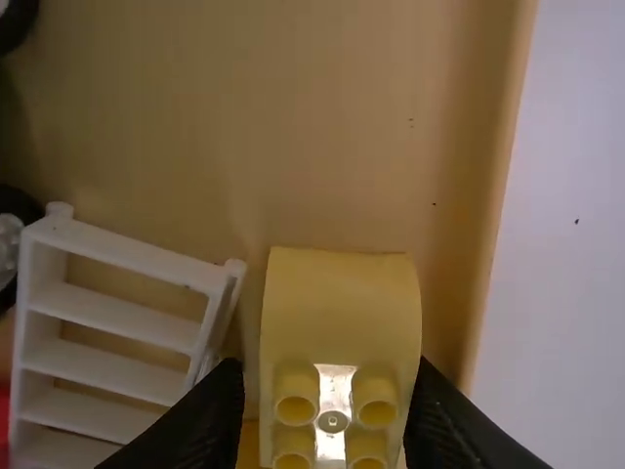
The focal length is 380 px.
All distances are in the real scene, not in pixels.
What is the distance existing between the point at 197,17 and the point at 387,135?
0.136ft

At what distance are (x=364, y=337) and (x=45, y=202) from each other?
0.246 ft

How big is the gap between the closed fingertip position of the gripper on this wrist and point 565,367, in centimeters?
6.8

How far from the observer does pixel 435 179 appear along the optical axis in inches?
3.16

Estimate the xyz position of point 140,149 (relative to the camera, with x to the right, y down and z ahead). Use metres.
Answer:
(-0.038, -0.019, 0.079)

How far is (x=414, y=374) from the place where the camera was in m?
0.078

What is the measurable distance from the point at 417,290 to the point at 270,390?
0.036 m

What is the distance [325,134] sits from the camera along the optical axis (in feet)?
0.252

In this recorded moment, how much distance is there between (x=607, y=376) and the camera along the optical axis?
10.6 cm

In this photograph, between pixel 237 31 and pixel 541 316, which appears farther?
pixel 541 316

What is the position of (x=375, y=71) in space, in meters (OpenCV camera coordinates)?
(0.010, -0.032, 0.072)

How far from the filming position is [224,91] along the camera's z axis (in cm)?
7.4

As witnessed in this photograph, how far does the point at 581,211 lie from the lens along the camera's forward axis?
87 mm

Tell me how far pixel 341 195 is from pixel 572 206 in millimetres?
53

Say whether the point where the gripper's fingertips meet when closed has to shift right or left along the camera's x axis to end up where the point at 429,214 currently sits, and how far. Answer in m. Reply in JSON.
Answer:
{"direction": "right", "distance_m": 0.023}

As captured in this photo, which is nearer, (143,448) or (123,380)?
(143,448)

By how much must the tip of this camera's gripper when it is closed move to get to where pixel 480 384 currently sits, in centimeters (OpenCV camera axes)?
(4.5, 0.7, 1.3)

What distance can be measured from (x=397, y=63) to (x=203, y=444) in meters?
0.077

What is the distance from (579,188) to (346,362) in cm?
6.4

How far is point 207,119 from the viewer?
7.6 centimetres

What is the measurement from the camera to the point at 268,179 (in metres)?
0.081

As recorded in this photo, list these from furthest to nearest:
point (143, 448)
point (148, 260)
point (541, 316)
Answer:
point (541, 316) > point (148, 260) > point (143, 448)

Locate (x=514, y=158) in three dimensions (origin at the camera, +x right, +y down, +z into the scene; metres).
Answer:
(0.042, -0.017, 0.082)

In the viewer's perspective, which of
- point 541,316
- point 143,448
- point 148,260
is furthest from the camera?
point 541,316

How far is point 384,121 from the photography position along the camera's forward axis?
76mm
